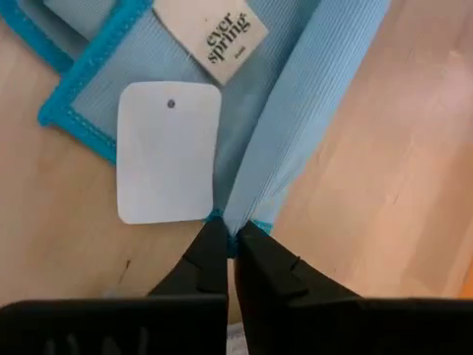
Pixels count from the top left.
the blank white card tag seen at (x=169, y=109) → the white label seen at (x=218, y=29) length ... 36 millimeters
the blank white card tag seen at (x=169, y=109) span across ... 37 millimeters
